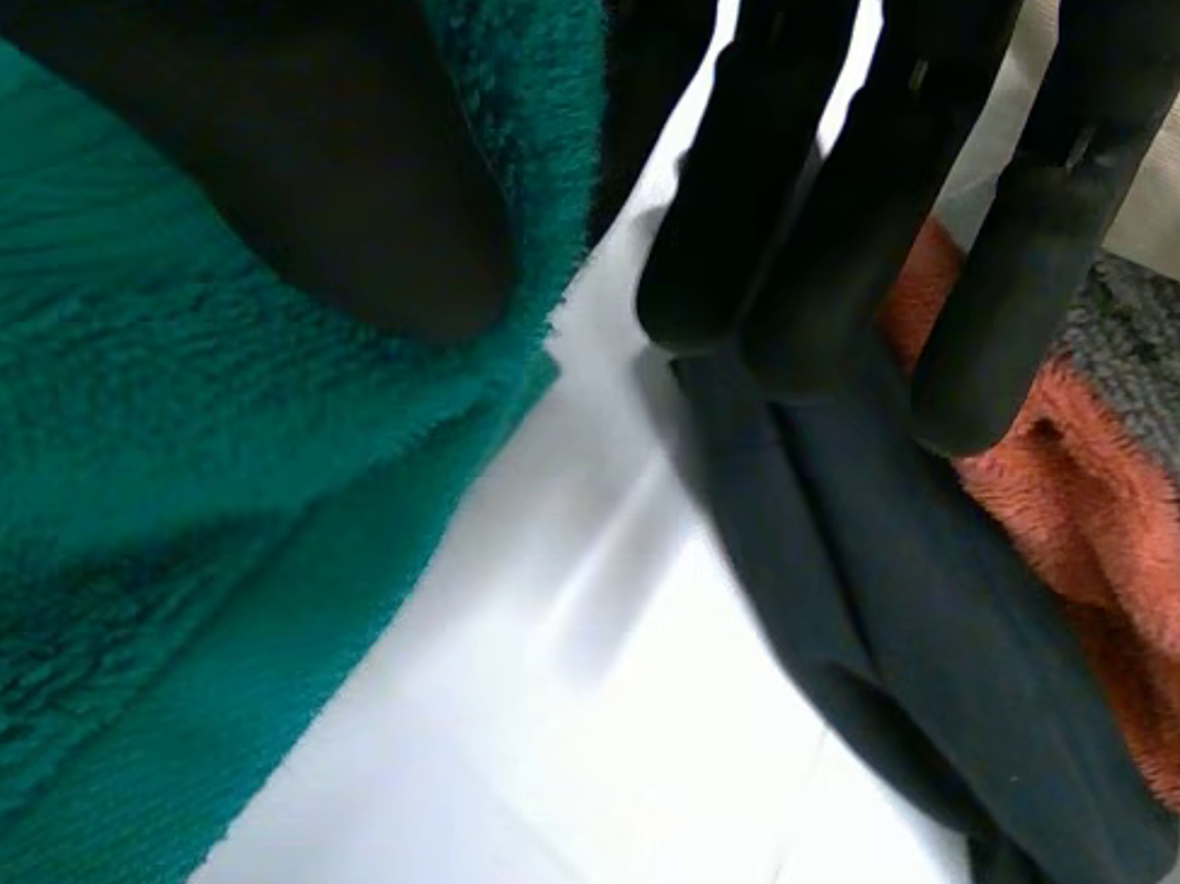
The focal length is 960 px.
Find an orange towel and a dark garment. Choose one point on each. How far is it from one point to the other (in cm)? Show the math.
Orange towel: pixel (1084, 504), depth ≈ 20.4 cm
Dark garment: pixel (907, 618), depth ≈ 21.3 cm
Difference in the image plane ≈ 4.4 cm
Depth difference = 21.3 - 20.4 = 0.9 cm
Straight-line distance = √(difference in the image plane² + depth difference²) = √(4.4² + 0.9²) = 4.5 cm
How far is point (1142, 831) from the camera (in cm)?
23.9
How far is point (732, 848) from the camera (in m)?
0.196
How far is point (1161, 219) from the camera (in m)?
0.156
